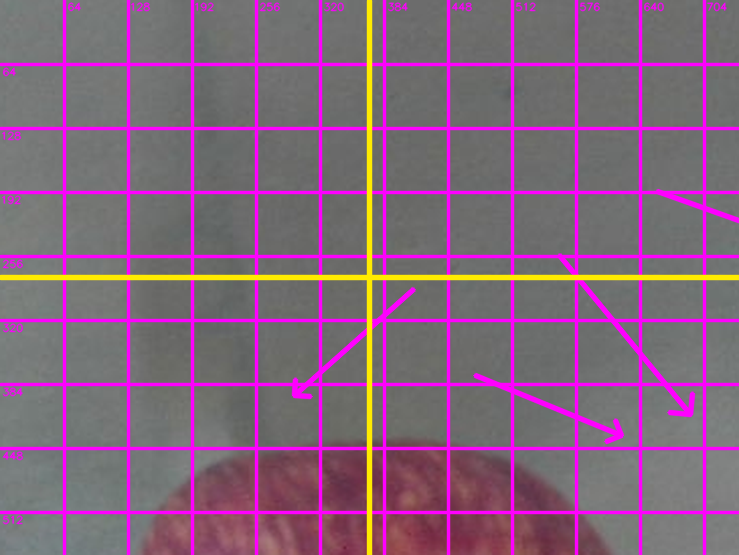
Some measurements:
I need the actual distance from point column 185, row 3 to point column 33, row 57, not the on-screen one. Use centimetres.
4

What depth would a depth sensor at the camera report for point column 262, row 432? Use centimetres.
23

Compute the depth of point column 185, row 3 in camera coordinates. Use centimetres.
23

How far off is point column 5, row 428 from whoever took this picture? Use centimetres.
22

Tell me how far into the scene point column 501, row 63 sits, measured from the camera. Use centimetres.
24

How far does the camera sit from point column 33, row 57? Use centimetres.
22

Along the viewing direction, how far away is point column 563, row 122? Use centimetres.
24

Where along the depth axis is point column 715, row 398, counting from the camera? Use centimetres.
25

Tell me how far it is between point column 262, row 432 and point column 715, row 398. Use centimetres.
12

